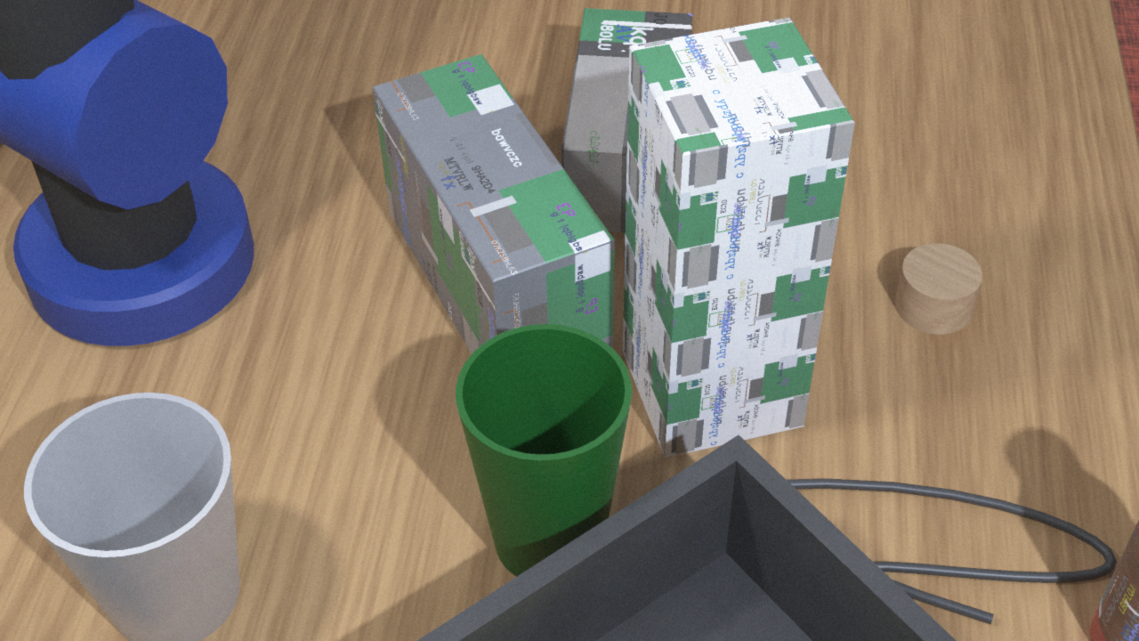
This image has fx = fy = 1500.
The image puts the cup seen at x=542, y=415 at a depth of 27.3 inches.
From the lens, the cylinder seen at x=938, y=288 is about 31.0 inches away.
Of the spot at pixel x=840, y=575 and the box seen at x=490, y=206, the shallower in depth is the spot at pixel x=840, y=575.
